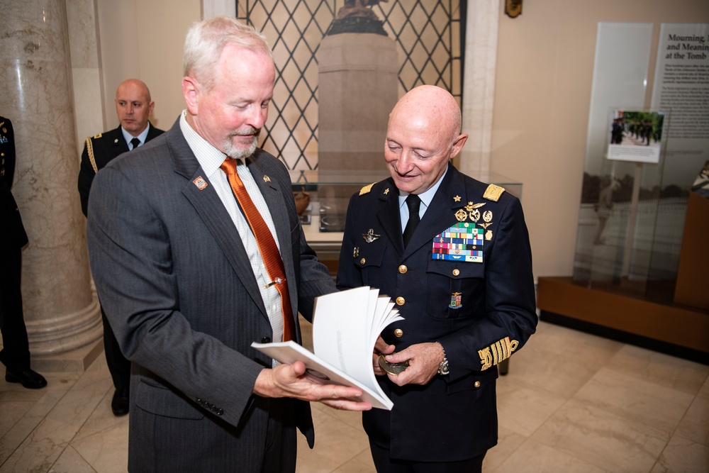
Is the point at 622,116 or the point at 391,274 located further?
the point at 622,116

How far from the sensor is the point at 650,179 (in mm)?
4512

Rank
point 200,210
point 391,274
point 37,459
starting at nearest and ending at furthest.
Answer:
point 200,210, point 391,274, point 37,459

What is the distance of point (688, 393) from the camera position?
3666 millimetres

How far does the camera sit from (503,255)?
158 cm

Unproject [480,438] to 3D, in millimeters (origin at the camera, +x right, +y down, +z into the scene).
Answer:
(399, 641, 1688)

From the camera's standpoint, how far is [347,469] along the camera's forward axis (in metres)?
2.83

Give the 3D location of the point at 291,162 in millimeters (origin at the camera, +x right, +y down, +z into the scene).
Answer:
(-589, -693, 4996)

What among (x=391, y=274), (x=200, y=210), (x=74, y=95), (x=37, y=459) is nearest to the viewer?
(x=200, y=210)

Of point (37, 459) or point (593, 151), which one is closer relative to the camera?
point (37, 459)

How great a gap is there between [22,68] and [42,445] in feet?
7.73

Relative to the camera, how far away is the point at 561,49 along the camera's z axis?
4.89m

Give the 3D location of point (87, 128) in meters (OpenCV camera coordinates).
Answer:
(-2.24, -0.90, 4.46)

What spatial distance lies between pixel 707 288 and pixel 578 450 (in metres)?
2.04

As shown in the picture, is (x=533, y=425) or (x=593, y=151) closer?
(x=533, y=425)

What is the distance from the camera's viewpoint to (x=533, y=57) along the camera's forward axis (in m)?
4.89

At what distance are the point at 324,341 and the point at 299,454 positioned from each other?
190cm

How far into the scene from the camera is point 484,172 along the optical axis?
502cm

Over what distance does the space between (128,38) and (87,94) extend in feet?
1.91

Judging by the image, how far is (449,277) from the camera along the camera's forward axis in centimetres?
162

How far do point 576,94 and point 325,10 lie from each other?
244 cm

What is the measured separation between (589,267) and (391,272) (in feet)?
11.9

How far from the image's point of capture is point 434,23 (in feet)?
15.8
